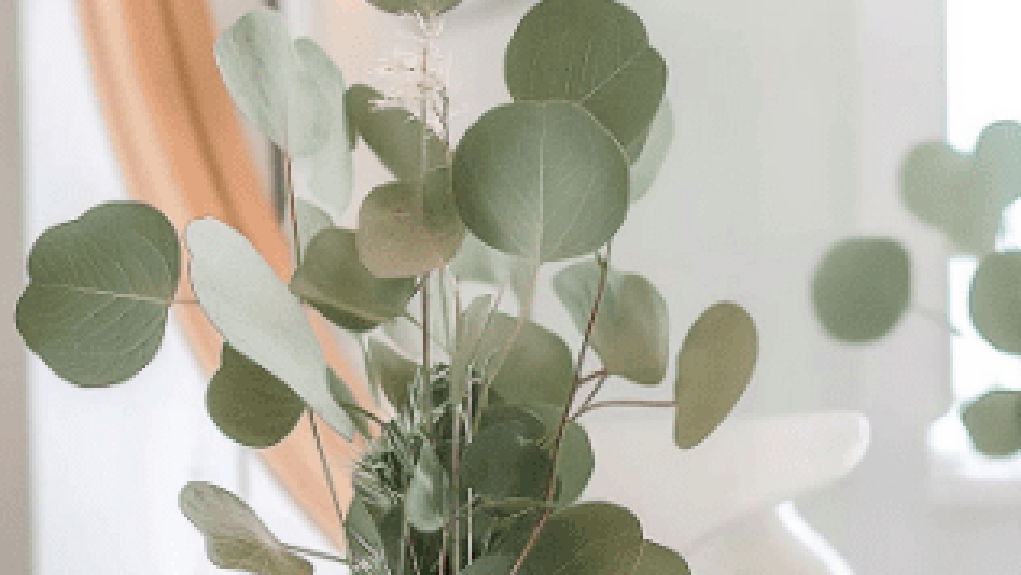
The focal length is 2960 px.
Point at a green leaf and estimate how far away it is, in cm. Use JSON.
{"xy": [260, 314], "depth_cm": 77.3}
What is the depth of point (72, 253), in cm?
78.6
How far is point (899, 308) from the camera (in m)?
0.95
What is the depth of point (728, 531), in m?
1.02
